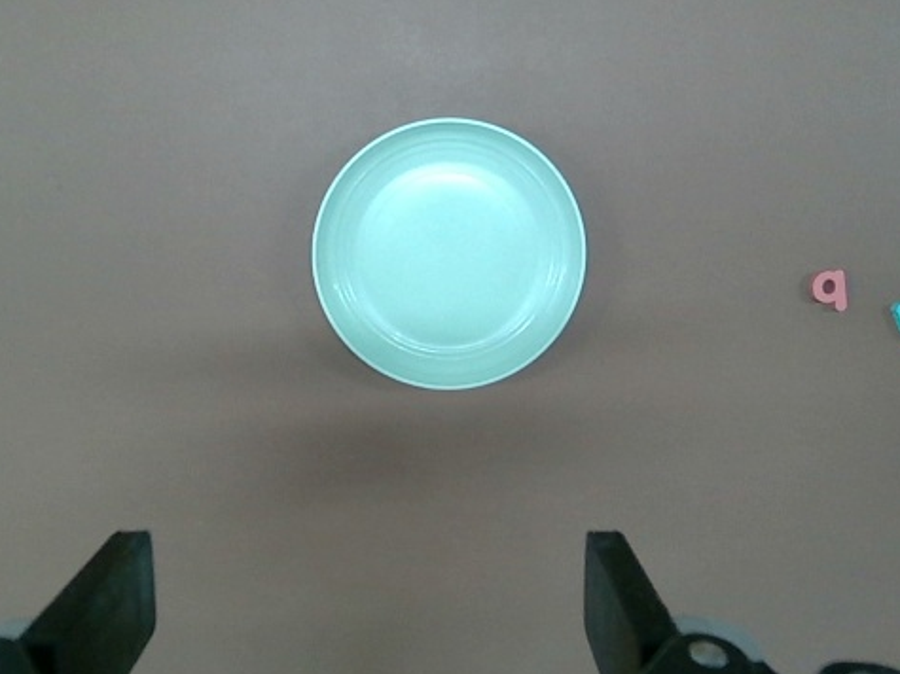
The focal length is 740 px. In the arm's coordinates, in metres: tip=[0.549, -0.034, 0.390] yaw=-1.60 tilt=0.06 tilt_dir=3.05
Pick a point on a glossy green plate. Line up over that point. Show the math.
Glossy green plate: pixel (446, 256)
Where the gripper would land: (405, 274)
Error right in the image ~ 0.031 m
Error up in the image ~ 0.013 m
Image right, in the arm's axes = (cos(yaw), sin(yaw)) = (cos(-1.60), sin(-1.60)) = (-0.029, -1.000)
Image up, in the arm's axes = (-sin(yaw), cos(yaw)) = (1.000, -0.029)
Move = error right * image right + error up * image up = 0.031 * (-0.029, -1.000) + 0.013 * (1.000, -0.029) = (0.012, -0.031) m
Goal = tip + move = (0.549, -0.034) + (0.012, -0.031) = (0.561, -0.065) m
Length of the move = sqrt(0.012**2 + (-0.031)**2) = 0.033 m
Already lined up (within 0.02 m)? 0.033 >= 0.02, so no
